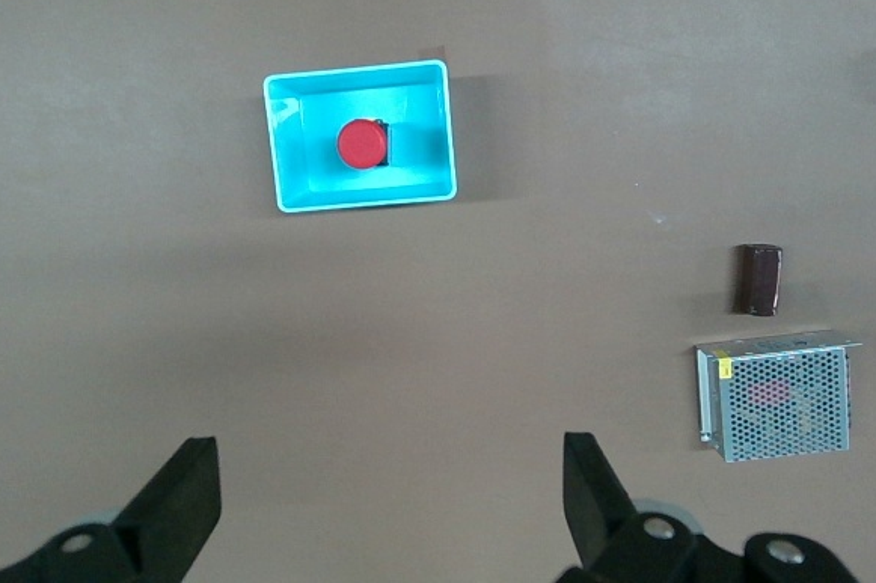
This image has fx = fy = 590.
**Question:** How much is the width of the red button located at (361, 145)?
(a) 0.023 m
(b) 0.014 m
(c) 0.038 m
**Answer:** c

